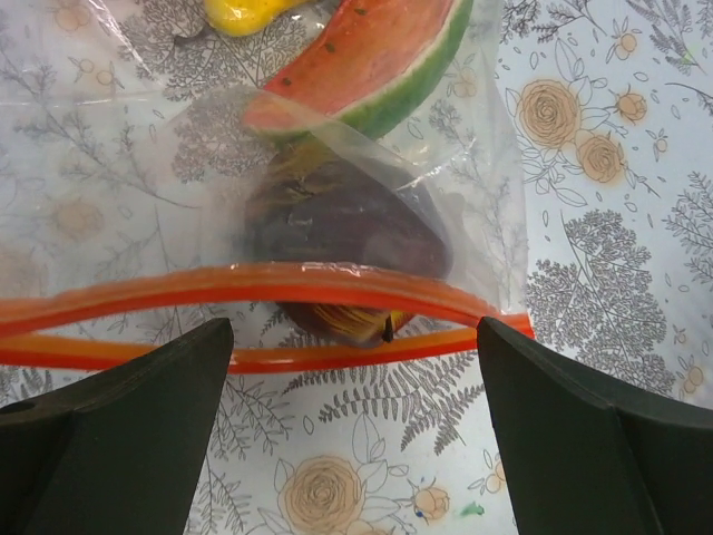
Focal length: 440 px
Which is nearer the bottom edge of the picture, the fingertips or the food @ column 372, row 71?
The fingertips.
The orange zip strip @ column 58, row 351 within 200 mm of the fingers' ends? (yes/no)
yes
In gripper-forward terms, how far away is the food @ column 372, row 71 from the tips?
About 116 mm.
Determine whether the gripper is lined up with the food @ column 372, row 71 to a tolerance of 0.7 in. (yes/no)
no
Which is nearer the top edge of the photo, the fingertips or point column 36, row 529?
The fingertips.
